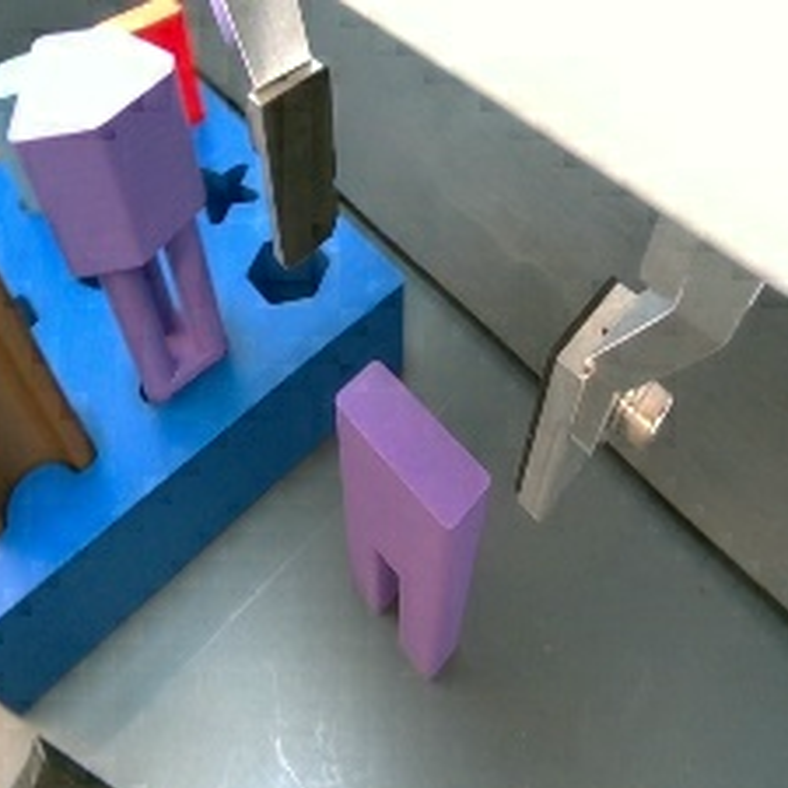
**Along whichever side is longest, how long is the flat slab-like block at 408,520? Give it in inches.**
Maybe 4 inches.

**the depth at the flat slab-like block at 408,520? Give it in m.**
It's roughly 0.18 metres from the lens.

